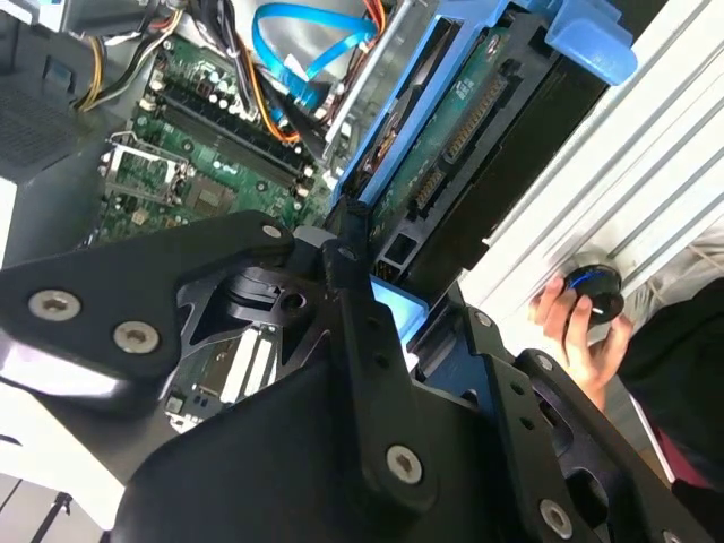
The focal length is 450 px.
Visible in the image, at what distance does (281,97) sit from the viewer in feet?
1.11

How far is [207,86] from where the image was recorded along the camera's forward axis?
37.4cm

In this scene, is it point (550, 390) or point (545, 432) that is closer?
point (545, 432)

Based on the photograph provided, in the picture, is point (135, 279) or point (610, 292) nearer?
point (135, 279)

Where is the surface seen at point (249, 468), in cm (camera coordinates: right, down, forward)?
(-1.5, 2.7, 6.1)

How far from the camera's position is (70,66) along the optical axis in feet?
1.25

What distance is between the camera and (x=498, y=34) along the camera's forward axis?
0.356 ft

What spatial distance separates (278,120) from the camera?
0.36 meters

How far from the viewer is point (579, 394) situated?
0.362 ft

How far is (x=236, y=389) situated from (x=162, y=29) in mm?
324

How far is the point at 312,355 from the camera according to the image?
9.3 centimetres

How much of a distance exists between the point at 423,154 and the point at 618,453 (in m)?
0.09

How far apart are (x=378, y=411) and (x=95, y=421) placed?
41mm

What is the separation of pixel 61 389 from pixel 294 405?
0.03m

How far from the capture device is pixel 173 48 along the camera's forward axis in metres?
0.36

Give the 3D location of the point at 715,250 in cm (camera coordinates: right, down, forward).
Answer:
(55.8, -3.0, 69.6)

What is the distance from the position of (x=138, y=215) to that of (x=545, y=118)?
42.1 centimetres

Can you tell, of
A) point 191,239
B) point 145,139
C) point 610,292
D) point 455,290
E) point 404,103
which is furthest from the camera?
point 610,292

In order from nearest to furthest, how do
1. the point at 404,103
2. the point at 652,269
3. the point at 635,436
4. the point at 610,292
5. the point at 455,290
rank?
1. the point at 455,290
2. the point at 404,103
3. the point at 610,292
4. the point at 652,269
5. the point at 635,436

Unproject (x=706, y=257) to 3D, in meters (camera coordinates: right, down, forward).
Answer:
(0.546, -0.019, 0.699)

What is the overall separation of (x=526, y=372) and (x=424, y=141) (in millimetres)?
69

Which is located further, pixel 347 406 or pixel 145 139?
pixel 145 139

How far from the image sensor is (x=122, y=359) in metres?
0.06
